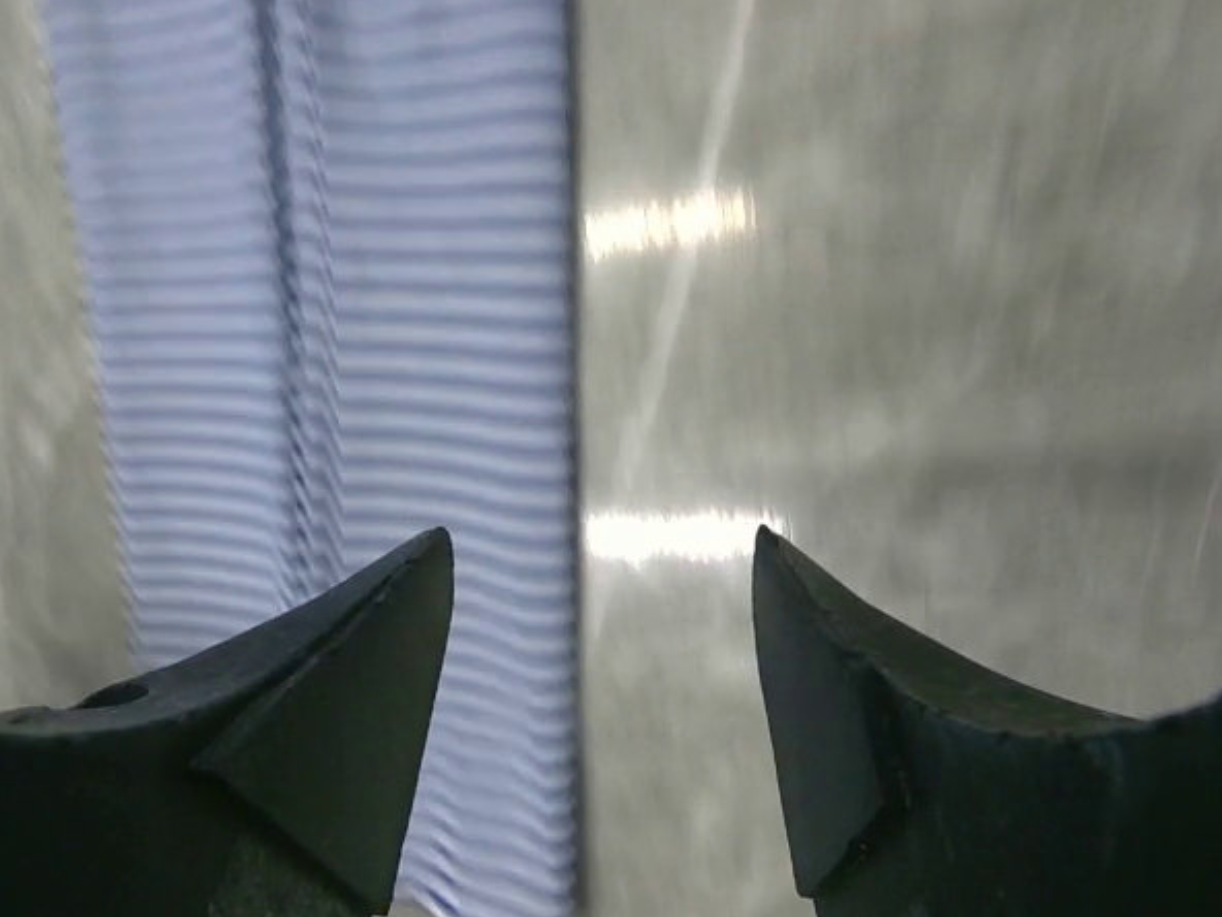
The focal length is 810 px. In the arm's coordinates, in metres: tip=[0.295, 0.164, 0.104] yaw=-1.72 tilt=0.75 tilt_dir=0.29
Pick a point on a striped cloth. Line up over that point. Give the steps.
Striped cloth: at (314, 147)
Spot straight below the gripper: (736, 451)
Error right in the picture ≈ -0.144 m
Error up in the picture ≈ 0.093 m
Picture right, in the arm's axes = (cos(yaw), sin(yaw)) = (cos(-1.72), sin(-1.72)) = (-0.149, -0.989)
Picture up, in the arm's axes = (-sin(yaw), cos(yaw)) = (0.989, -0.149)
Move = error right × picture right + error up × picture up = -0.144 × (-0.149, -0.989) + 0.093 × (0.989, -0.149) = (0.113, 0.129) m
New position = tip + move = (0.295, 0.164) + (0.113, 0.129) = (0.408, 0.293) m
Distance to move = √(0.113² + 0.129²) = 0.171 m
Lined up already (within 0.02 m)? 0.171 ≥ 0.02, so no
